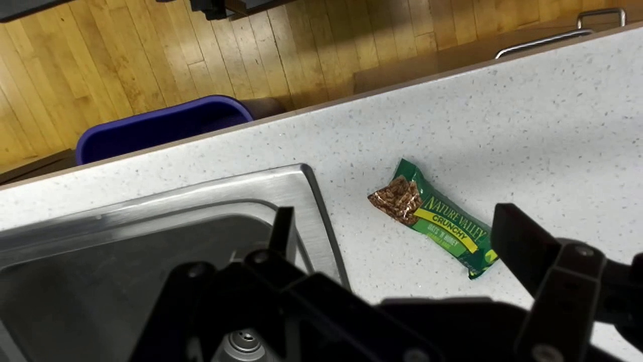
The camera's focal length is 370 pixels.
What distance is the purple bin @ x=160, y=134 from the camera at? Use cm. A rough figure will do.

79 centimeters.

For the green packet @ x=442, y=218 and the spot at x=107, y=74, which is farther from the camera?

The spot at x=107, y=74.

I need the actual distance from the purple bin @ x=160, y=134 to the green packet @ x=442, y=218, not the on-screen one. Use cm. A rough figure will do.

67 centimeters.

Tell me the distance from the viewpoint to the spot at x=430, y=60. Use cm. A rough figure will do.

99 centimeters.

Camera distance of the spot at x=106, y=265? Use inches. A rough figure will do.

21 inches.

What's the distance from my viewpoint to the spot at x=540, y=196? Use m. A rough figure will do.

0.33 meters.

